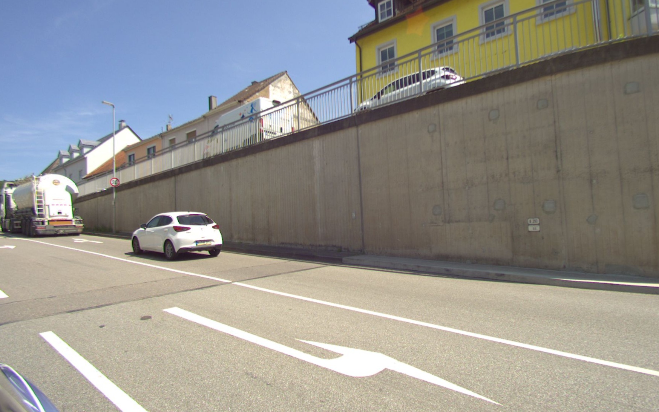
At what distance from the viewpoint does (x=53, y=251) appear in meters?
16.3

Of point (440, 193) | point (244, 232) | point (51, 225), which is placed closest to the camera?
point (440, 193)

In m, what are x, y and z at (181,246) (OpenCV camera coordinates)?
(-4.30, 1.15, 10.92)

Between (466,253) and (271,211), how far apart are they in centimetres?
753

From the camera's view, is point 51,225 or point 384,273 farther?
point 51,225

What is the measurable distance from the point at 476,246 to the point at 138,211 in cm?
2001

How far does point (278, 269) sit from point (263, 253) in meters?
3.31

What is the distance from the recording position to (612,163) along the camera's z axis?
7.61 metres

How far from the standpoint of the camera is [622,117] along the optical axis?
297 inches

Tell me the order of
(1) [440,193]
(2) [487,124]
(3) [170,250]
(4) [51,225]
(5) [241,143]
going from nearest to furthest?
(2) [487,124] < (1) [440,193] < (3) [170,250] < (5) [241,143] < (4) [51,225]

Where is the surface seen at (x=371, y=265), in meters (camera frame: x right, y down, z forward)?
(1.14, 1.55, 10.10)

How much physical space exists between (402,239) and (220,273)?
5003mm

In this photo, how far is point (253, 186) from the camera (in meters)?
15.1

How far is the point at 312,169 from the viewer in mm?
12877

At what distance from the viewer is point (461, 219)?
30.9 feet

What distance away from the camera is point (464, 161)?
9449 mm

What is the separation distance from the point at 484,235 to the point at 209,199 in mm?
12428

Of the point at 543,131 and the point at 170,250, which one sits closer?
the point at 543,131

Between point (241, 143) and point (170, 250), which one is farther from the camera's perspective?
point (241, 143)

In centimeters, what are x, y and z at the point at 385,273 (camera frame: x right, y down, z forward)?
(141, 164, 935)

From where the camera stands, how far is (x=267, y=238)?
14.4m

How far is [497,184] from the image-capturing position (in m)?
8.90

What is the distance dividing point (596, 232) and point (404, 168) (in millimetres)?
4673
